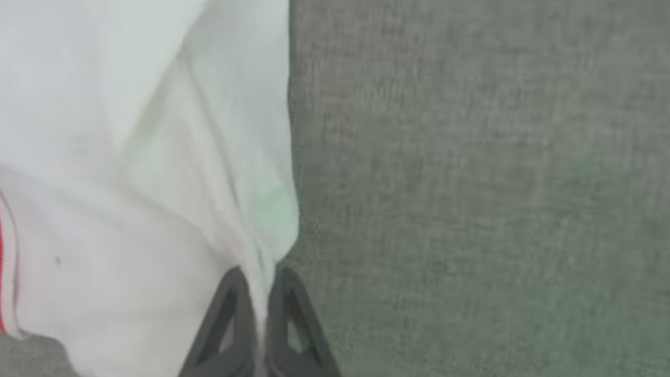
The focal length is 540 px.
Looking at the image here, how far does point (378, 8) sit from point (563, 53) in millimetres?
37

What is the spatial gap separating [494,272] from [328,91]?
0.05m

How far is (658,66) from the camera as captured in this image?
0.11 meters

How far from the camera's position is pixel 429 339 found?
0.12m

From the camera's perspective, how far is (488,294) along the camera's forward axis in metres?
0.12

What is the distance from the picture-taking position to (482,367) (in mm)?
117

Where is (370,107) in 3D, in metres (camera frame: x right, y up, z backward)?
(0.007, 0.017, -0.117)

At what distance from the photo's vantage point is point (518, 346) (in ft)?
0.38

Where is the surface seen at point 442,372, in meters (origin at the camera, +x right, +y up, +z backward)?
(0.022, -0.039, -0.119)

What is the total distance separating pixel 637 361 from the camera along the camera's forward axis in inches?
4.47

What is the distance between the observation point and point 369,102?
4.58 inches

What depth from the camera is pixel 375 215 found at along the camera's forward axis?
0.12 metres

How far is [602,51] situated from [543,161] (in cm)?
2.4

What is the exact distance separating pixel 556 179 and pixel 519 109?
0.02m

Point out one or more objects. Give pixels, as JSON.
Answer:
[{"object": "garment", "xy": [99, 70]}]
